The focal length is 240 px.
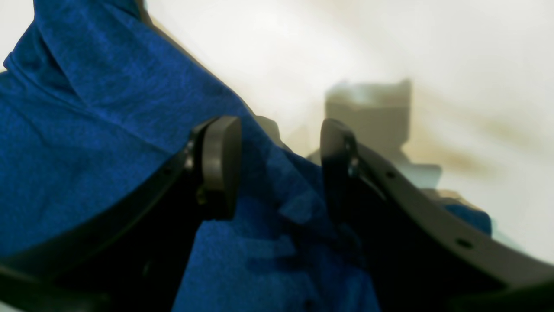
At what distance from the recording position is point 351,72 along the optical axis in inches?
4.44

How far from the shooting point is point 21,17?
137 millimetres

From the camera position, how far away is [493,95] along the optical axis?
10.6cm

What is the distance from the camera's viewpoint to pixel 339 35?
0.11 m

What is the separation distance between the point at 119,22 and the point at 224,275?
146mm

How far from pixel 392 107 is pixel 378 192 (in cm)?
6.0

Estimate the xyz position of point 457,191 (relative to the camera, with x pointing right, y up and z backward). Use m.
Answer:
(0.094, -0.018, -0.123)

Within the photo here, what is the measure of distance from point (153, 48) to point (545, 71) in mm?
179

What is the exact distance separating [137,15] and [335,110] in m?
0.11

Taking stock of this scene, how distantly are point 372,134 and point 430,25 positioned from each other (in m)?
0.05

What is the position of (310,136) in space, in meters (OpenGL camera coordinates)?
(0.017, 0.010, -0.124)

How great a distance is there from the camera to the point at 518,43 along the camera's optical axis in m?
0.10

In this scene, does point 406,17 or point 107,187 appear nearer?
point 406,17

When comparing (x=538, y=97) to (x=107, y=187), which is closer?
(x=538, y=97)

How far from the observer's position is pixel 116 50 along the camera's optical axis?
0.383 ft

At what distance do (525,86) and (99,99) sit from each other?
20.3 centimetres

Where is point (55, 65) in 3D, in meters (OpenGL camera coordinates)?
(-0.120, 0.049, -0.126)

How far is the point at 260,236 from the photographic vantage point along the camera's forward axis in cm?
13.4

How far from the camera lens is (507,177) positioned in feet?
0.38

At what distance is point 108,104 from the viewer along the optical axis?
0.406 ft
